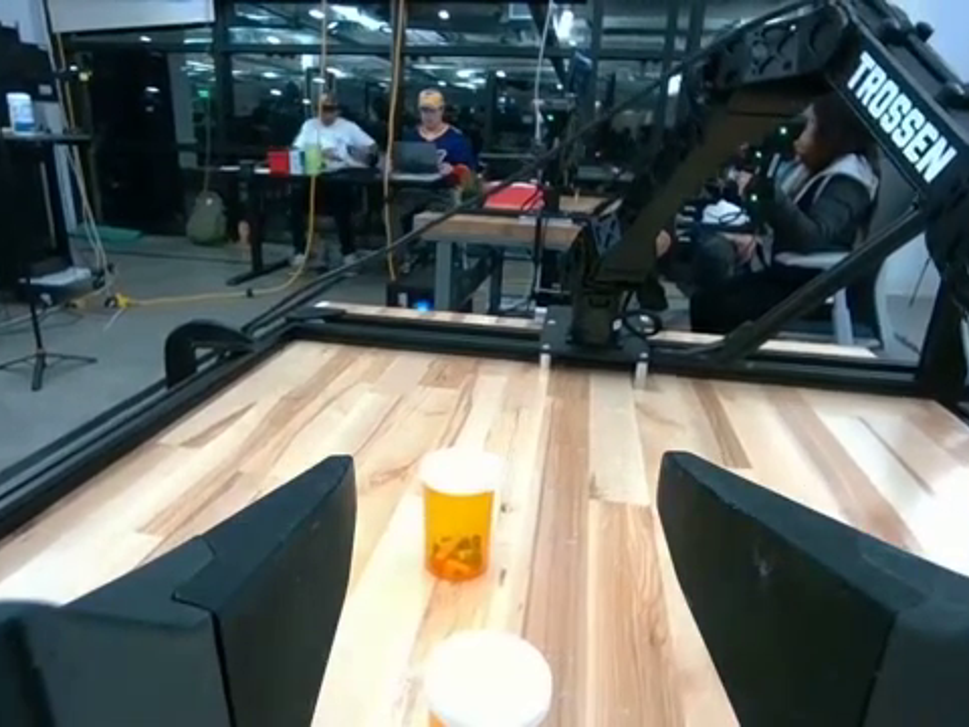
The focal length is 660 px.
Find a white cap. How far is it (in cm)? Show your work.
Pixel: (487, 677)
Edge pixels: (424, 678), (552, 678)
Size in the image = 552 - 424 = 128 px
True size ≈ 4.5 cm
Distance from the camera = focal length × true size / size in the image = 660 × 4.5 / 128 = 23.2 cm
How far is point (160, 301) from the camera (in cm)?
368.6
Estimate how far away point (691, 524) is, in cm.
9.4
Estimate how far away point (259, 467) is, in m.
0.502
